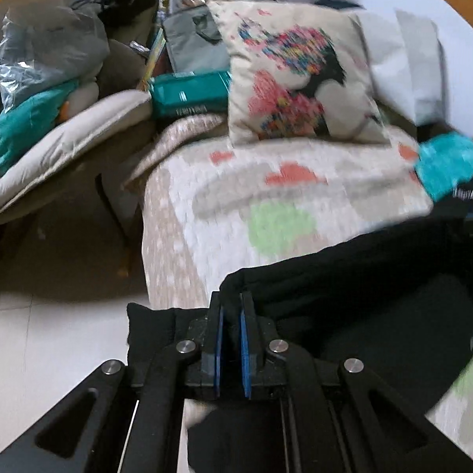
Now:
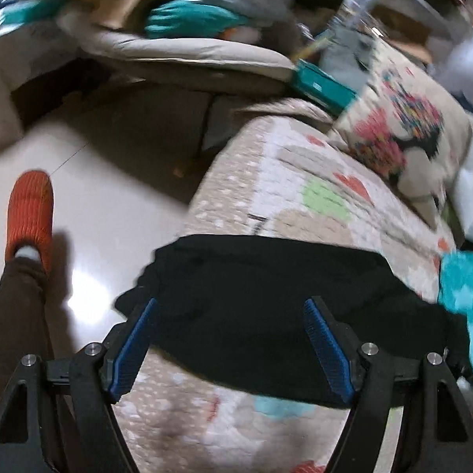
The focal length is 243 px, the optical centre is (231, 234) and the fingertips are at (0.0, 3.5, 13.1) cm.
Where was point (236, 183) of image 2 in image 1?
[179, 285]
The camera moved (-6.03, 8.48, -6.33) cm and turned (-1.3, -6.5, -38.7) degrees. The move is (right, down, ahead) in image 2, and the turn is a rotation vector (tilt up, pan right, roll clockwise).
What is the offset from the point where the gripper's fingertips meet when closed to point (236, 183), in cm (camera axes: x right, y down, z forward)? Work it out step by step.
Match in image 1: (179, 285)
Lens distortion: small
With the camera's turn undone = (179, 285) rotated by (1.3, 6.5, 38.7) degrees = (187, 245)
Shift in y = 245 - 183 = 62 px
Pixels from centre = 245 - 234 = 11 px
Depth = (focal length · move down - pixels from centre · move ahead) / shift = (243 · 8.48 - 11 · (-6.33)) / 62 = (2060.64 - (-69.63)) / 62 = 2130.27 / 62 = 34.4 cm
Right of the camera = (x - centre x) · depth / focal length = (236 - 231) · 34.4 / 243 = 0.7 cm
Down from the camera = (y - centre y) · depth / focal length = (183 - 234) · 34.4 / 243 = -7.2 cm
From the fingertips = (right, down, depth) - fingertips = (0.7, -7.2, 34.4) - (0.0, 3.5, 13.1) = (0.7, -10.7, 21.3) cm
Would closing now pinch that exact spot? no
